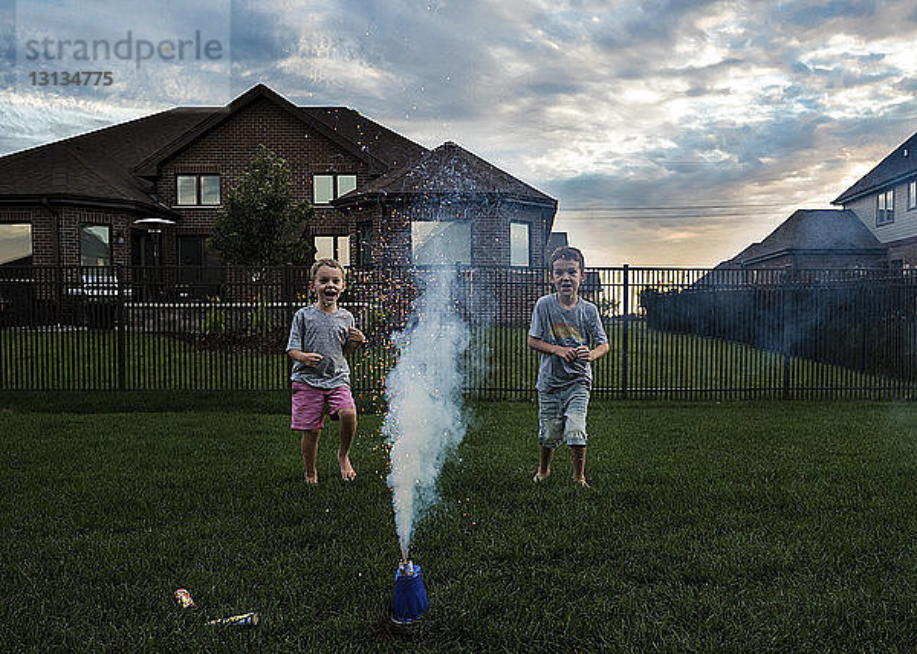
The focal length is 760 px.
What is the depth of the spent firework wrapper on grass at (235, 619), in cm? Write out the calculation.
Edge pixels: (206, 622), (257, 618)
Real size: about 22.1 cm
Apparent size = sqrt((257 - 206)^2 + (622 - 618)^2) = 51 px
Distance = focal length * real size / apparent size = 760 * 22.1 / 51 = 329.3 cm
